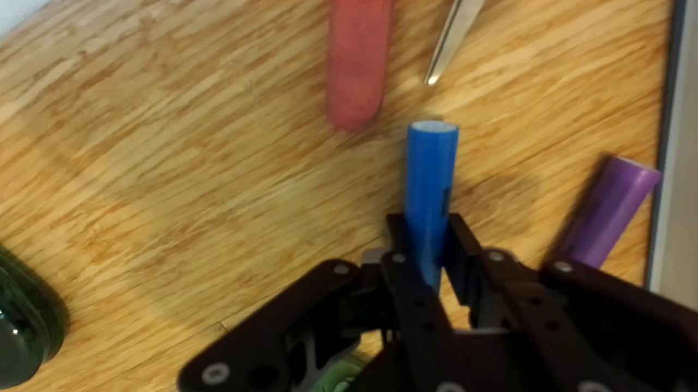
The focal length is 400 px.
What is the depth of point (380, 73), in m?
0.147
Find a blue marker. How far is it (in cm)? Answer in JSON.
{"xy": [431, 168], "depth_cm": 14.3}
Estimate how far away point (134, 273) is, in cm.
17.9
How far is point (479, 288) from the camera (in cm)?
12.6
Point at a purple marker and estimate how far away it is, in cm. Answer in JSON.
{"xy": [610, 213], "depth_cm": 16.2}
